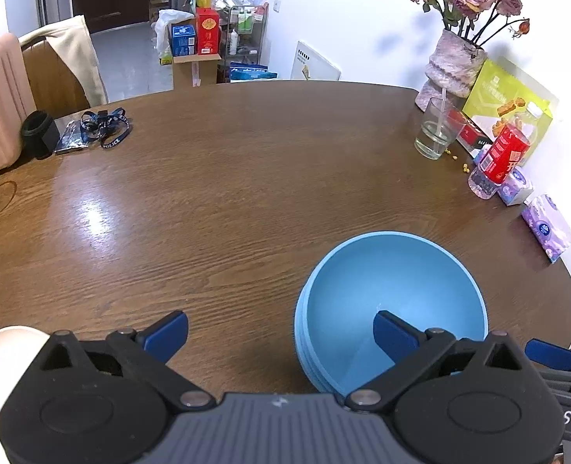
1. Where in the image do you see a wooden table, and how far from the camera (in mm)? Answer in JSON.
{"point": [223, 185], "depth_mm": 395}
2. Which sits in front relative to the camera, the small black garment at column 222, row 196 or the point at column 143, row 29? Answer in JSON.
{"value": null}
